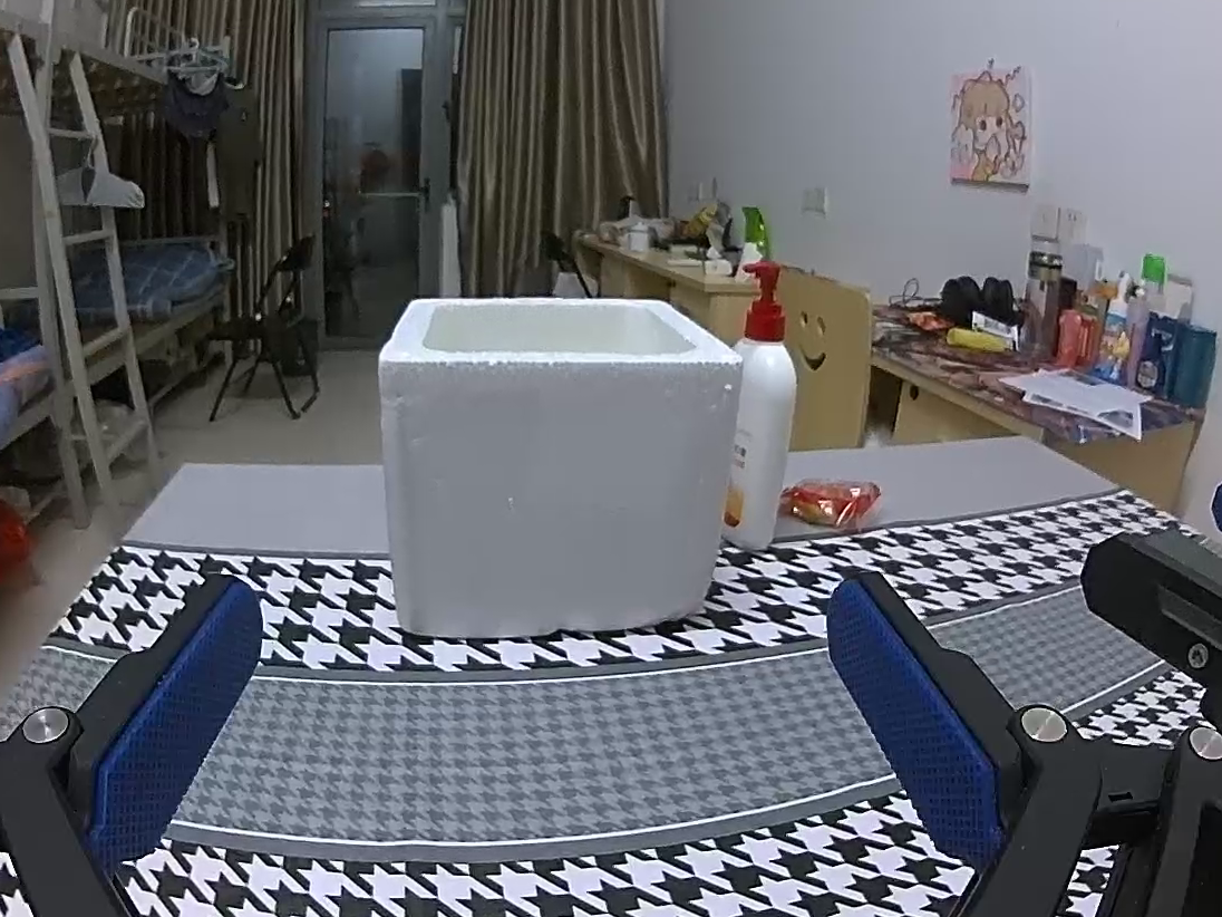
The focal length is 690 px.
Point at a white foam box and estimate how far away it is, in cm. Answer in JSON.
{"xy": [559, 444], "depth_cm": 32.9}
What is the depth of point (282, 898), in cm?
18.5
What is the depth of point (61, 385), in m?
1.62
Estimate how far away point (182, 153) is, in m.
3.38
